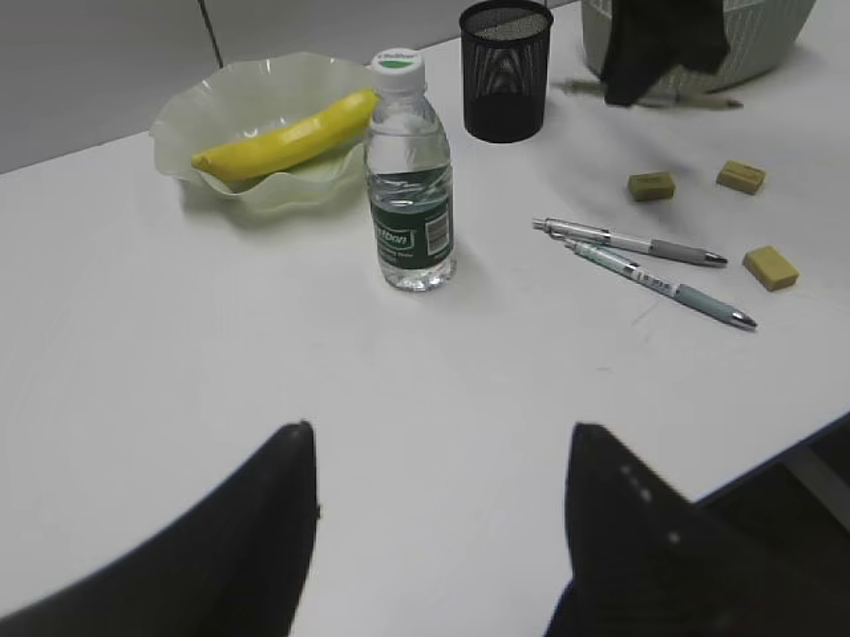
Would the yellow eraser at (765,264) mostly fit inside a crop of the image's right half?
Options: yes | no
yes
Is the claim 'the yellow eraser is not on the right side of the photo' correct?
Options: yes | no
no
